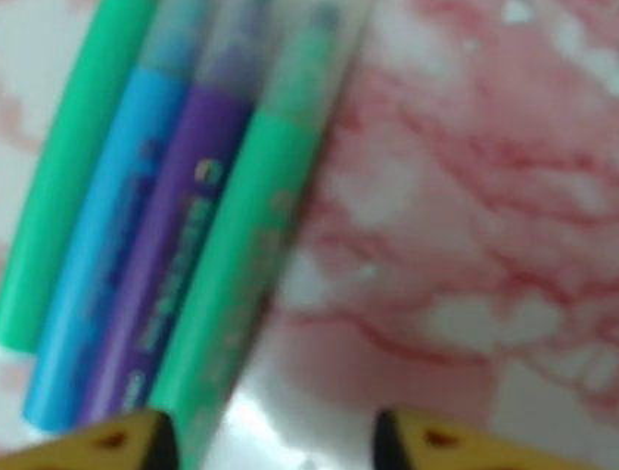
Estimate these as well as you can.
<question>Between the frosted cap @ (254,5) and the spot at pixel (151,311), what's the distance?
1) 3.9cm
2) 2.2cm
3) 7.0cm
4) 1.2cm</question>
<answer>3)</answer>
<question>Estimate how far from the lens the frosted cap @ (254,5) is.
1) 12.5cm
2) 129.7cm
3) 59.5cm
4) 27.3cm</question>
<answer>1)</answer>
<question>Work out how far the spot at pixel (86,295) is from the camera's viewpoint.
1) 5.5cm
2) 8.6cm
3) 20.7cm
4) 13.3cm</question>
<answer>4)</answer>
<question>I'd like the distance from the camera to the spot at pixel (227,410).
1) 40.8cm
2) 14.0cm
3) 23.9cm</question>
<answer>2)</answer>
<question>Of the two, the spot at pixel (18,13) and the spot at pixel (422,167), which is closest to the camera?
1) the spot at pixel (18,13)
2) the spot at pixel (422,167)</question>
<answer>2)</answer>
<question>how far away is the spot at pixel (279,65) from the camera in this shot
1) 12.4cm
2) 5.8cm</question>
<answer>1)</answer>
